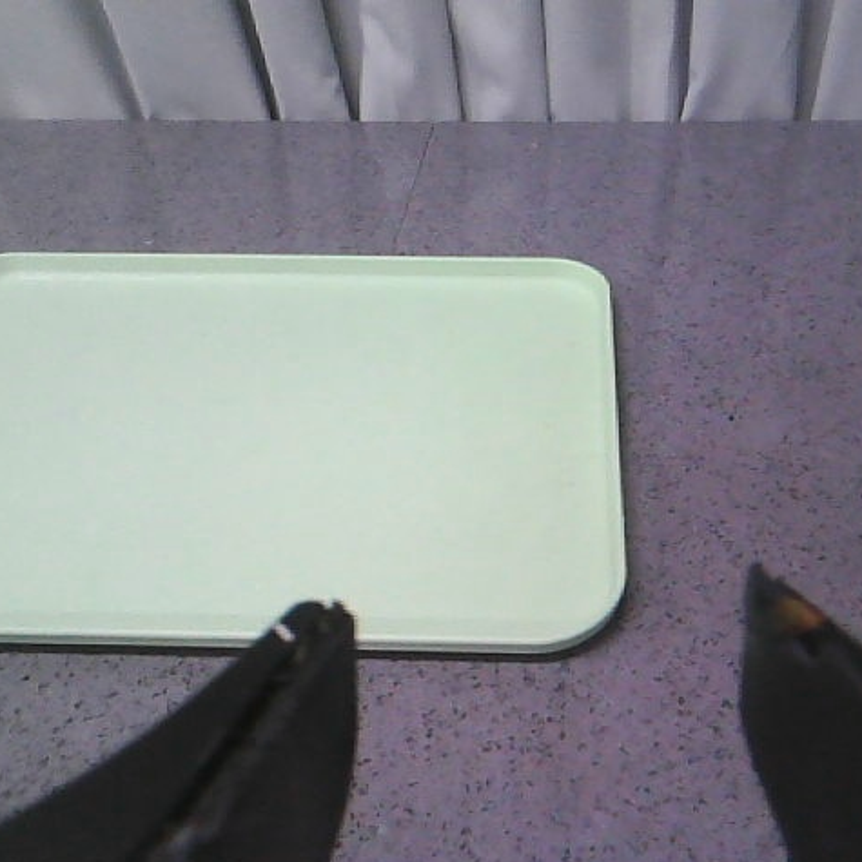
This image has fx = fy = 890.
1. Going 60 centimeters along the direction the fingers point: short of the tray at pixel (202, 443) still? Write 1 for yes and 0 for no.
0
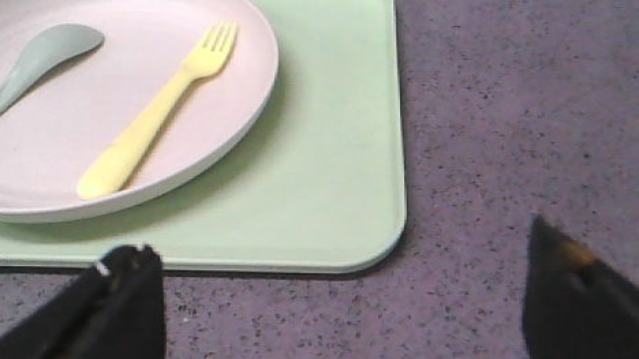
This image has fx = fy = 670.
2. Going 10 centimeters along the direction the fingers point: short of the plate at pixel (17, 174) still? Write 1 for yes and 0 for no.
1
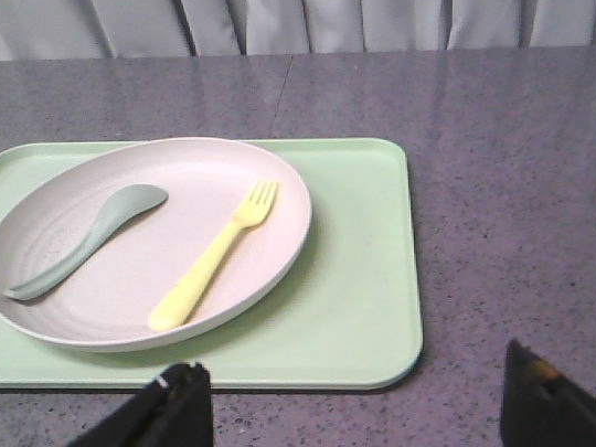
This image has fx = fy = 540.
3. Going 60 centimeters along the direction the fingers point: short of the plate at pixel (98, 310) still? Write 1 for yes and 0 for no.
0
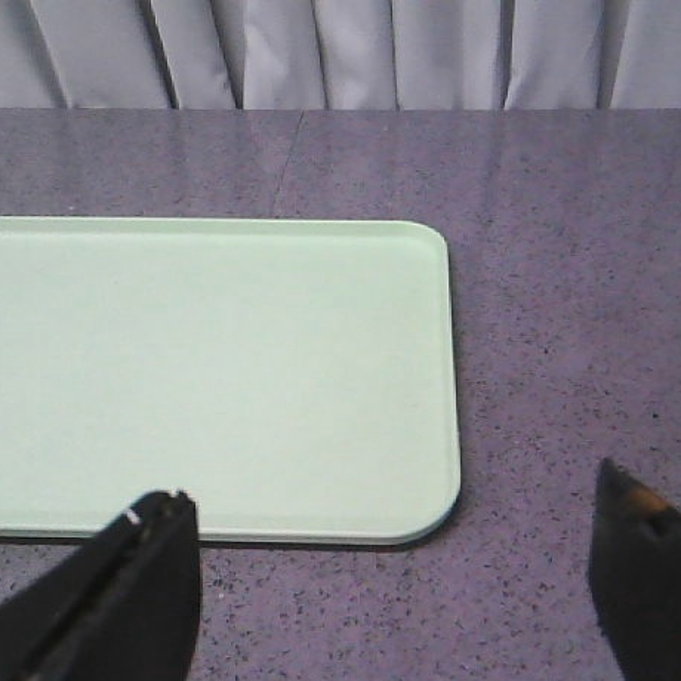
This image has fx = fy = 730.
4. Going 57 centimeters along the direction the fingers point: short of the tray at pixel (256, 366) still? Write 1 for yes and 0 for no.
0
